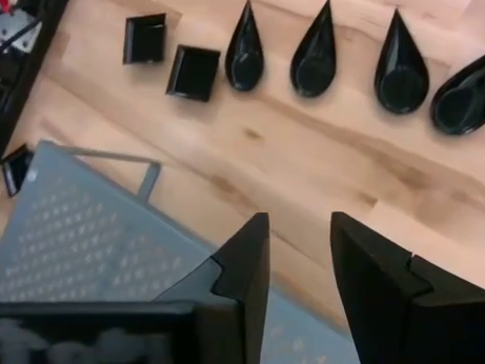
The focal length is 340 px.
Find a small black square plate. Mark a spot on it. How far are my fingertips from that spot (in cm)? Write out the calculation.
Where the fingertips would meet: pixel (307, 230), depth ≈ 10.9 cm
Small black square plate: pixel (144, 27), depth ≈ 43.6 cm
Forward = object depth - fingertip depth = 43.6 - 10.9 = 32.7 cm
Right of the fingertips ≈ -17.7 cm
Down from the fingertips ≈ -20.4 cm
Distance = √(forward² + right² + down²) = √(32.7² + (-17.7)² + (-20.4)²) = 42.4 cm
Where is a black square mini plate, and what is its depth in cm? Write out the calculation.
Pixel: (196, 62)
Edges: (188, 97), (198, 48)
Apparent size = √((198 - 188)² + (97 - 48)²) = 50 px
Real size ≈ 5.9 cm
Depth = focal length × real size / apparent size = 340 × 5.9 / 50 = 40.1 cm
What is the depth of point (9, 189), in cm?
50.8
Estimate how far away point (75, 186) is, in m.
0.270
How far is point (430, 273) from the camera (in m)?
0.068
